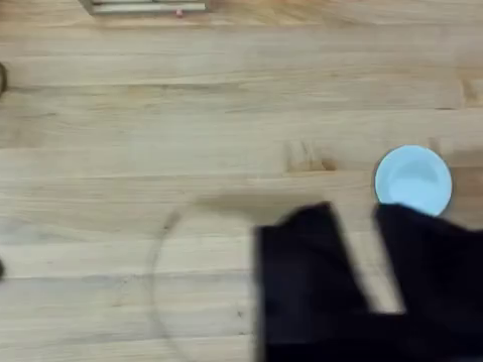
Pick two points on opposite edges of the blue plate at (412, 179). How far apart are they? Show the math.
Physical span ≈ 11.4 cm
Edges: (377, 168), (451, 187)
Apparent span = √((451 − 377)² + (187 − 168)²) = 76 px
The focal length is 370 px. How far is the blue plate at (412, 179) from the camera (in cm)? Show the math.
Distance = focal length × physical span / apparent span = 370 × 11.4 / 76 = 55.5 cm
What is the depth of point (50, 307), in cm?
51.1
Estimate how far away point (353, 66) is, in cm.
56.6
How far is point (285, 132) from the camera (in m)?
0.551
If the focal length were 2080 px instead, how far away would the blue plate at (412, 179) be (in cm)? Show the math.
Distance = focal length × physical span / apparent span = 2080 × 11.4 / 76 = 312.0 cm
